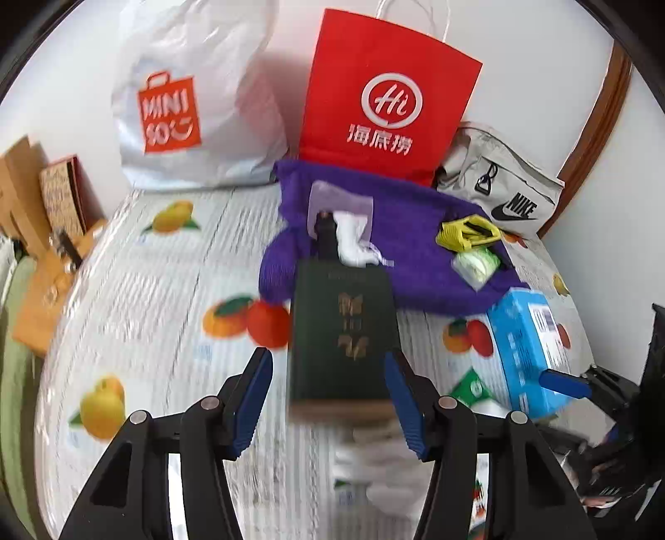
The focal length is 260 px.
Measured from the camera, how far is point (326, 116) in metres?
0.296

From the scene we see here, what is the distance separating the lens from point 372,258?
27.3 cm

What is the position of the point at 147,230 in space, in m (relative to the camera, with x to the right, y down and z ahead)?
(-0.228, -0.074, 0.258)

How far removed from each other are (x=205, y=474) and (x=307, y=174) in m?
0.354

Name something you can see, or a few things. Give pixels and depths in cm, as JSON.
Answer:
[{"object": "white Miniso bag", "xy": [195, 96], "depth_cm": 18.0}, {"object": "purple towel", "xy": [407, 245], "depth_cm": 32.6}, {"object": "dark green tissue box", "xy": [342, 332], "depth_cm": 17.0}, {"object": "red paper bag", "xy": [386, 91], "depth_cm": 25.8}]

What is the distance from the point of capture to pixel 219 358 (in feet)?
0.655

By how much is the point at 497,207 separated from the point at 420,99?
0.835 ft

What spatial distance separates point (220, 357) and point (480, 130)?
494mm

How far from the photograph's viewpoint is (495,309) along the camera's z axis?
0.275m

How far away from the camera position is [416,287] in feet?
0.797

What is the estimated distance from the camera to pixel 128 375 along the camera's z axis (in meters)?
0.165

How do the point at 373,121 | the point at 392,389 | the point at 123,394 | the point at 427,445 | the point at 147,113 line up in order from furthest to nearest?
1. the point at 373,121
2. the point at 147,113
3. the point at 123,394
4. the point at 392,389
5. the point at 427,445

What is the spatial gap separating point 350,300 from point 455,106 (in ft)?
1.082

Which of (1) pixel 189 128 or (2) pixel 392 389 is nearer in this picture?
(2) pixel 392 389

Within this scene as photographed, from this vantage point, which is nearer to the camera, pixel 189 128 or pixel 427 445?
pixel 427 445

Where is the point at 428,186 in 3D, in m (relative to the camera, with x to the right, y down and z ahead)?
(0.172, -0.175, 0.390)

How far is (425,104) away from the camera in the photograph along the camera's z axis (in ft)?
0.879

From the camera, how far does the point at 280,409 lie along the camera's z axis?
0.188 m
